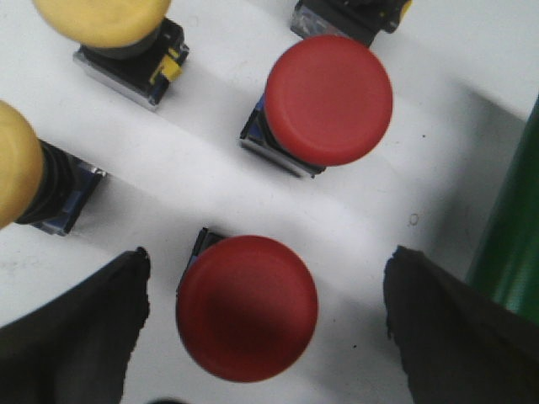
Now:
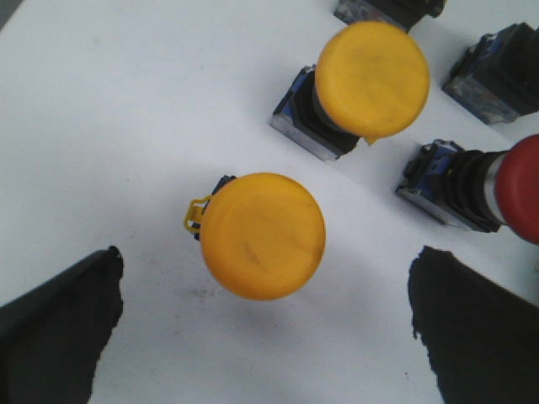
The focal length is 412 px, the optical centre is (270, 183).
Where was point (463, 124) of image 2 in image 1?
hidden
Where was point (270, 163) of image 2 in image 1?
[91, 118]
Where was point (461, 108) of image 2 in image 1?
hidden
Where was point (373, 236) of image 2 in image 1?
[217, 194]
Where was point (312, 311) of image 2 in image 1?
hidden
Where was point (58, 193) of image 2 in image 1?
out of view
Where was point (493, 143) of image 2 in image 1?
hidden
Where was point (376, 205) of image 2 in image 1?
[219, 159]
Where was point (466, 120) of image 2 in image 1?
hidden
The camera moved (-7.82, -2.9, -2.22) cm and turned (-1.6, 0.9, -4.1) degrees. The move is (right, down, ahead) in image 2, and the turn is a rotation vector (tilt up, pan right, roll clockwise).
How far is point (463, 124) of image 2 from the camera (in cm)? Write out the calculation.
In image 1: hidden, so can't triangulate
Depth by eye ≈ 22.0 cm
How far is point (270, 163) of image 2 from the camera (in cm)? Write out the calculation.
In image 1: (91, 118)
Lens distortion: small
Corrected for the turn = (91, 118) rotated by (1.6, -0.9, 4.1) degrees = (88, 93)
Parallax in x = 88 - 270 = -182 px
Pixels from centre = 88 - 270 = -182 px
Depth = (focal length × move right - pixels from centre × move ahead) / parallax = (412 × (-7.82) - (-182) × (-2.22)) / (-182) = (-3221.84 - 404.04) / (-182) = -3625.88 / (-182) = 19.9 cm
